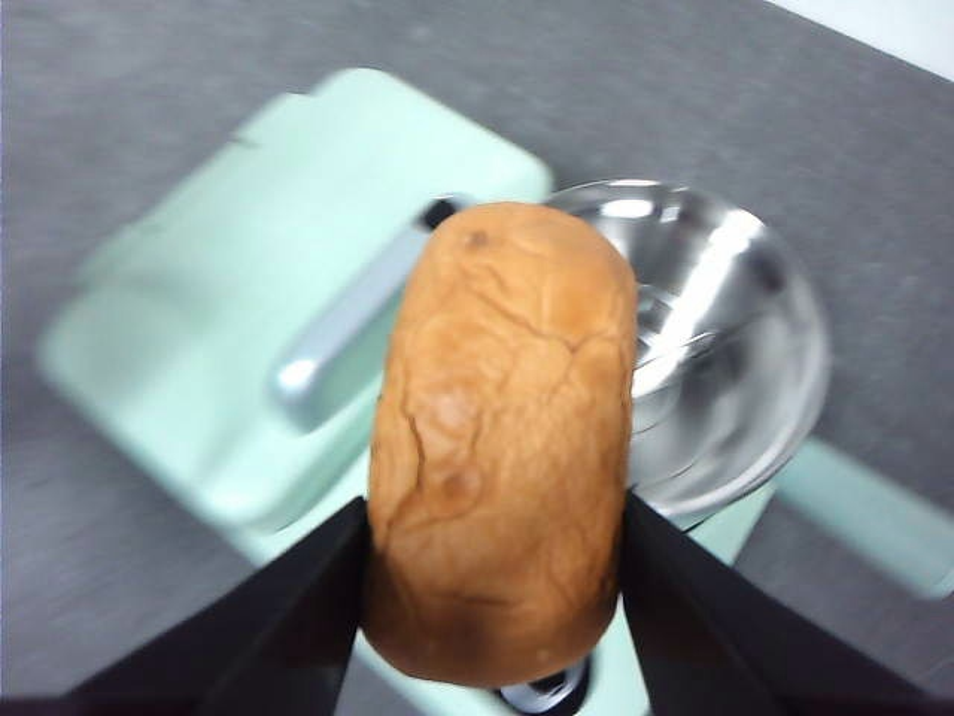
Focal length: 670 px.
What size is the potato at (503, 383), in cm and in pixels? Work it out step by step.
Actual span: about 8.5 cm
Endpoints: (484, 688), (515, 203)
Apparent span = sqrt((515 - 484)^2 + (688 - 203)^2) = 486 px
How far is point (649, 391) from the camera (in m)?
0.322
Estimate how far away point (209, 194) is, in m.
0.384
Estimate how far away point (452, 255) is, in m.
0.122
